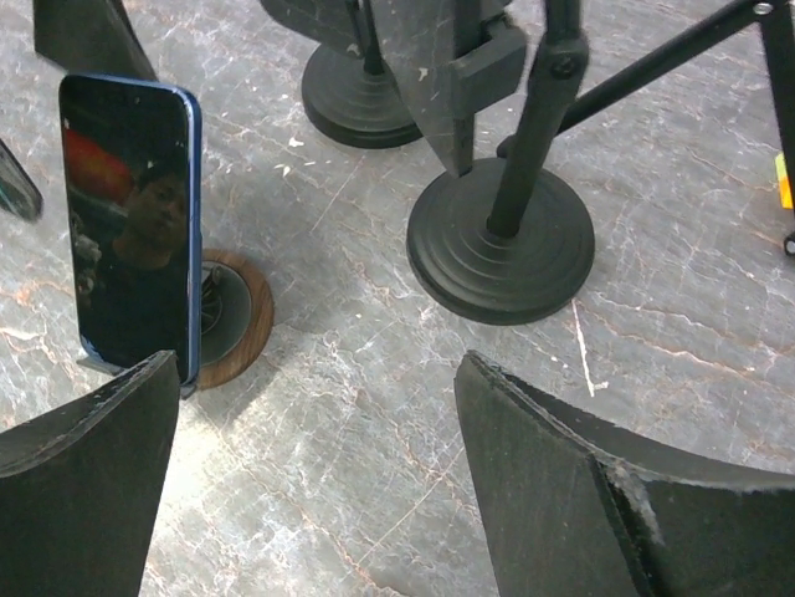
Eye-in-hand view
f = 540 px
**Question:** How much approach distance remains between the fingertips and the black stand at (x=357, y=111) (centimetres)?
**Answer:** around 25.7 centimetres

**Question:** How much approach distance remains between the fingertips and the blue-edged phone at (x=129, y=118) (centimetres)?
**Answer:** around 12.4 centimetres

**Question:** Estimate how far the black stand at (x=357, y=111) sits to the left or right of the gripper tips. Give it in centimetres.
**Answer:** right: 2.5 centimetres

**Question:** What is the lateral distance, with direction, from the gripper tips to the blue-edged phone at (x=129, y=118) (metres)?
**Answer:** left: 0.081 metres

